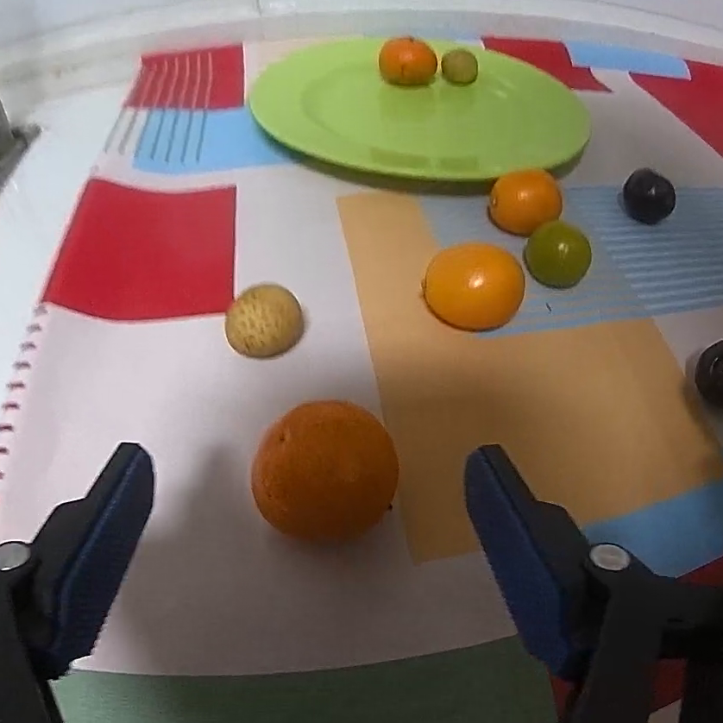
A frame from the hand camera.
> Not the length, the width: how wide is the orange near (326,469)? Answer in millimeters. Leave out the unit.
38
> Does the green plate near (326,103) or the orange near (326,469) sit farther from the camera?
green plate
